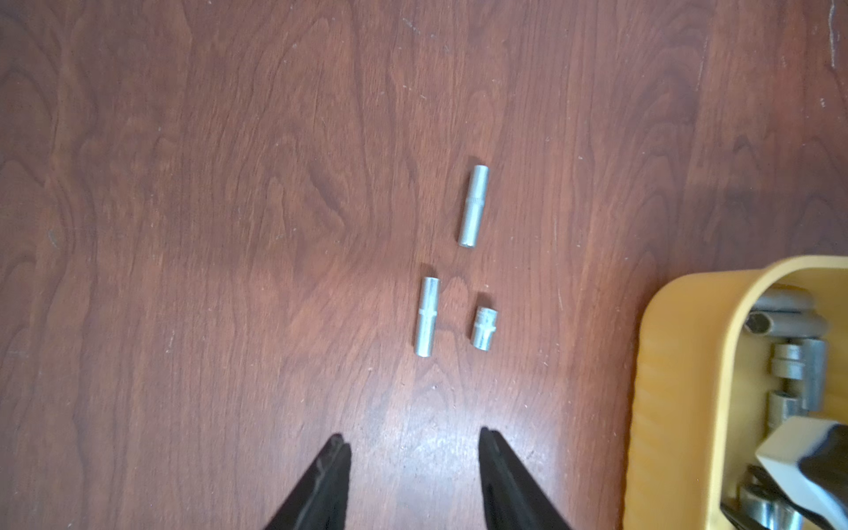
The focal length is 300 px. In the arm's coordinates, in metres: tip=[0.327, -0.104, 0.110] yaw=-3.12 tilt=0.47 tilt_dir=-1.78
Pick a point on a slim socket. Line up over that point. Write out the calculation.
Slim socket: pixel (475, 199)
Spot straight below the gripper: (401, 348)
Offset right in the picture ≈ 0.046 m
Offset up in the picture ≈ 0.089 m
Picture right, in the arm's axes = (cos(yaw), sin(yaw)) = (cos(-3.12), sin(-3.12)) = (-1.000, -0.022)
Picture up, in the arm's axes = (-sin(yaw), cos(yaw)) = (0.022, -1.000)
Move = offset right × picture right + offset up × picture up = 0.046 × (-1.000, -0.022) + 0.089 × (0.022, -1.000) = (-0.044, -0.090) m
Target = tip + move = (0.327, -0.104) + (-0.044, -0.090) = (0.283, -0.194) m
Length of the move = √((-0.044)² + (-0.090)²) = 0.100 m
Already lined up (within 0.02 m)? 0.100 ≥ 0.02, so no
